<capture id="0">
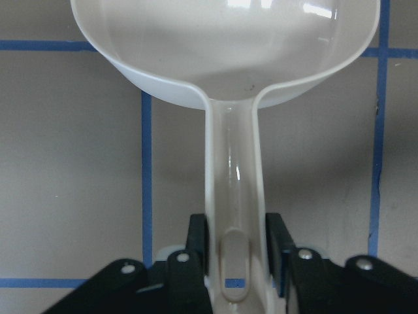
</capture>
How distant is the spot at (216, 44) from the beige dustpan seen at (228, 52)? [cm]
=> About 1.2 cm.
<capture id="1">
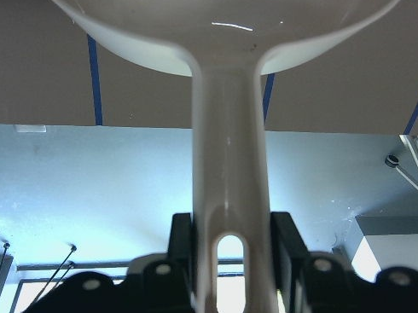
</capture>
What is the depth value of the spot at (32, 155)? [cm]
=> About 153.3 cm.
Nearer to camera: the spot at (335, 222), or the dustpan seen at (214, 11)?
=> The dustpan seen at (214, 11).
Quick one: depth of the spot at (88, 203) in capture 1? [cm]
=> About 172.0 cm.
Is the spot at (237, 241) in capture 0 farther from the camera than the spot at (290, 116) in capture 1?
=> No.
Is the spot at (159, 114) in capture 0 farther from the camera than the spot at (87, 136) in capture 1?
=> No.
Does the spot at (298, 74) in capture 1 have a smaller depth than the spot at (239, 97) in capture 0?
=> No.
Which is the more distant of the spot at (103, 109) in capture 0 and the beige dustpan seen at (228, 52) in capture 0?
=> The spot at (103, 109) in capture 0.
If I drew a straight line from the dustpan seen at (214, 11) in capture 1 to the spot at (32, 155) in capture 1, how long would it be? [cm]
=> About 147.3 cm.
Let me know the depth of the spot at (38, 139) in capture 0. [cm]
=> About 30.2 cm.
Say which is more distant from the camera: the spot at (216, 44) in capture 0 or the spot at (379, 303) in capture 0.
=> The spot at (216, 44) in capture 0.
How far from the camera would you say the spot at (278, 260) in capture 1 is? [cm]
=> About 13.7 cm.
